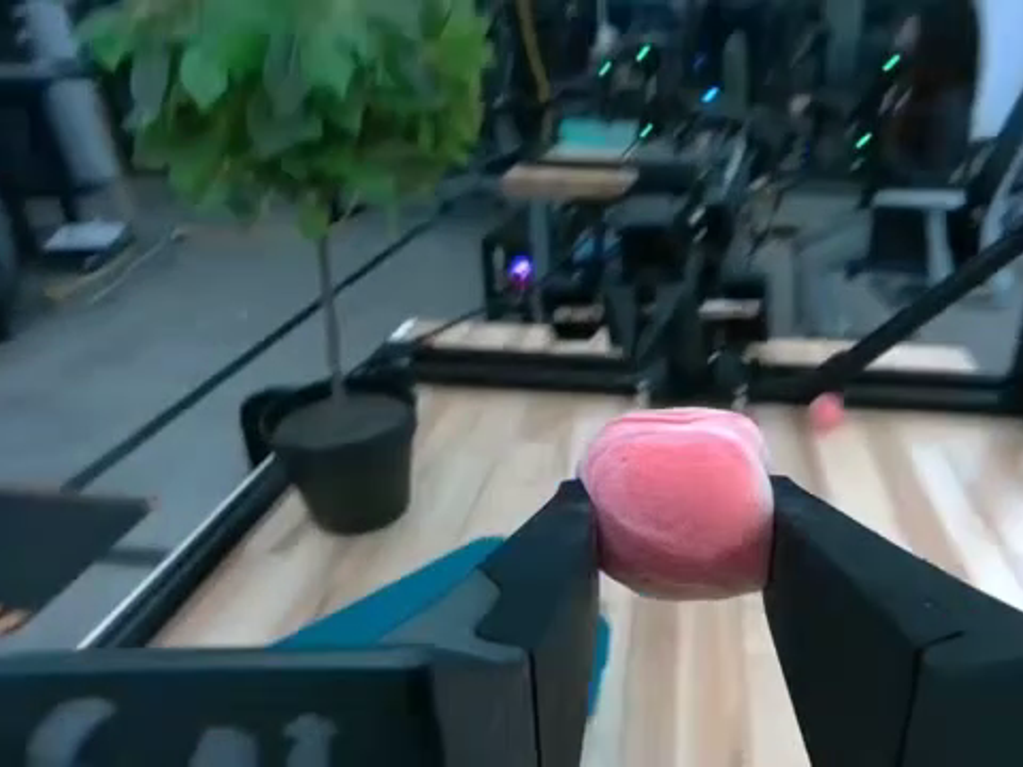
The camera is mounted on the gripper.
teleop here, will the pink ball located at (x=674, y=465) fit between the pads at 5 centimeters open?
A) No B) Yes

B)

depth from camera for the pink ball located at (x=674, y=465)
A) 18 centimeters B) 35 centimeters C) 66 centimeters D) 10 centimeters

D)

